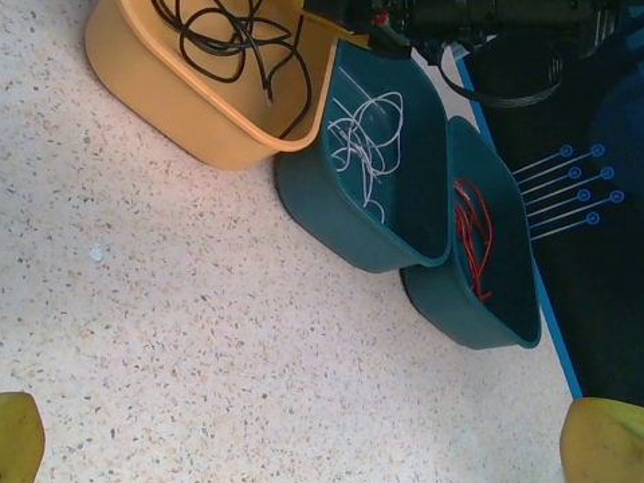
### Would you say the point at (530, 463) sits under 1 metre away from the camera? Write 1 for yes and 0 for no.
1

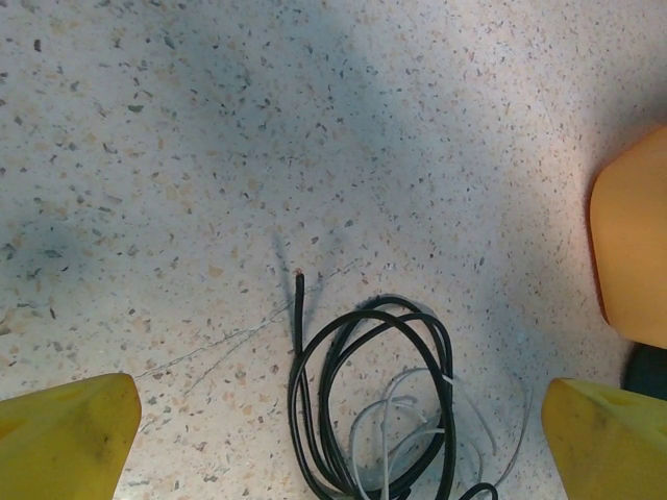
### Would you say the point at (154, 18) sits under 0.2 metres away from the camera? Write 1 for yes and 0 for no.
1

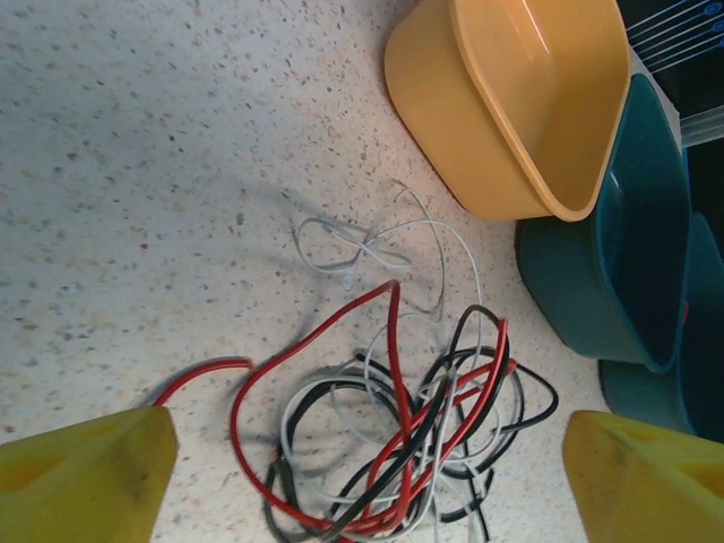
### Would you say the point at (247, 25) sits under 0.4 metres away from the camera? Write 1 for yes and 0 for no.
1

